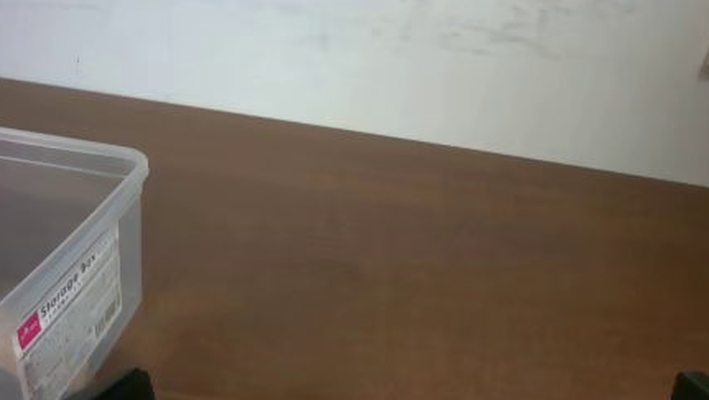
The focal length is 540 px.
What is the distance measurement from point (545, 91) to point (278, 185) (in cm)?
31.4

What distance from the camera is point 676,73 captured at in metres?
0.555

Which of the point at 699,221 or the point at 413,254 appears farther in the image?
the point at 699,221

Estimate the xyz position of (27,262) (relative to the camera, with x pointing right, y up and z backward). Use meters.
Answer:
(-0.205, -0.039, -0.356)

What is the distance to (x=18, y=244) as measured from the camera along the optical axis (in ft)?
1.140

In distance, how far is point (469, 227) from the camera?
1.556 ft

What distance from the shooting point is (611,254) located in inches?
18.16

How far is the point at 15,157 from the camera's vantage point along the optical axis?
1.035ft

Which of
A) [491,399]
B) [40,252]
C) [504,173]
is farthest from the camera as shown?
[504,173]

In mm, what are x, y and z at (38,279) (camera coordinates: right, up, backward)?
(-124, -31, -222)

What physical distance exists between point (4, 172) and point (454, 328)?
0.945 feet

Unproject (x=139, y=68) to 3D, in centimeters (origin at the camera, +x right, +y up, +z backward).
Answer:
(-23.9, 14.8, -62.2)

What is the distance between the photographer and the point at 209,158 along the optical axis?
53.2cm

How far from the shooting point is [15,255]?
13.92 inches

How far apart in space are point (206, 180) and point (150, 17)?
0.724ft

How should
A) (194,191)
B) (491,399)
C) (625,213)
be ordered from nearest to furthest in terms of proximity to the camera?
(491,399)
(194,191)
(625,213)

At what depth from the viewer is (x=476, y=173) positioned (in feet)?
1.873

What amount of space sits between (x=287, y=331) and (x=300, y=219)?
0.132 m

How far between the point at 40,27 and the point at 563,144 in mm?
599

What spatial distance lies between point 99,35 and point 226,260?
0.358m

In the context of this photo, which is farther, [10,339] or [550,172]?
[550,172]

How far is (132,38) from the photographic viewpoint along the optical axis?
0.606 meters

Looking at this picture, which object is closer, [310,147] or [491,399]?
[491,399]
